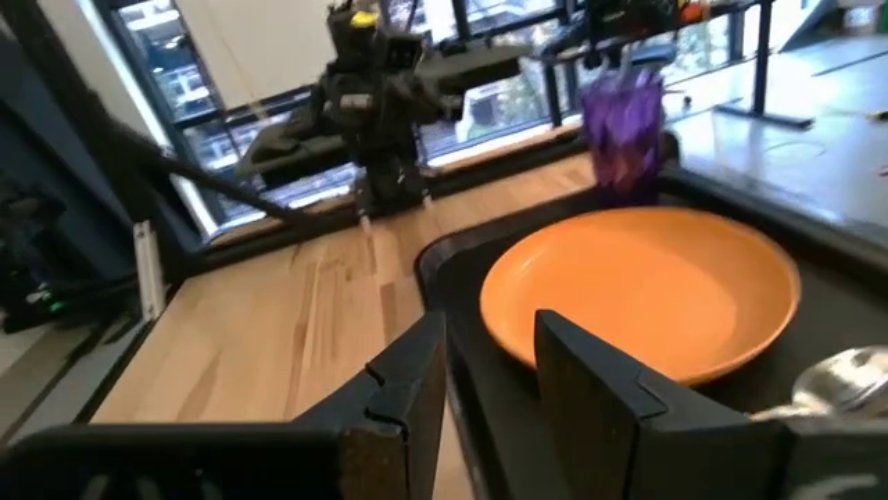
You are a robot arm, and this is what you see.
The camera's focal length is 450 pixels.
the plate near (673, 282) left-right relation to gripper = right
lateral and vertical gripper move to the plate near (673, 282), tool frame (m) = right by 0.192 and down by 0.116
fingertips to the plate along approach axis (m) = 0.280
